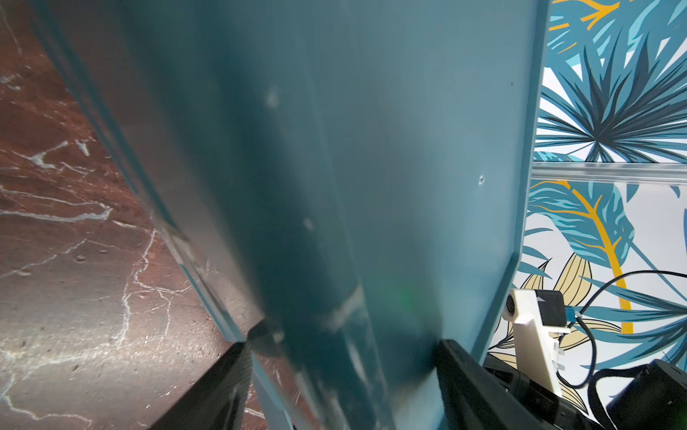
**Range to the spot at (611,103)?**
44.3 centimetres

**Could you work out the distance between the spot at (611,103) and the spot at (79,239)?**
77.1 centimetres

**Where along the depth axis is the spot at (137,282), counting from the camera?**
20.3 centimetres

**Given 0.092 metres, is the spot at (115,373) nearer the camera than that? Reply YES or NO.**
NO

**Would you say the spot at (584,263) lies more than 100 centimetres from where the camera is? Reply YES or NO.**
NO

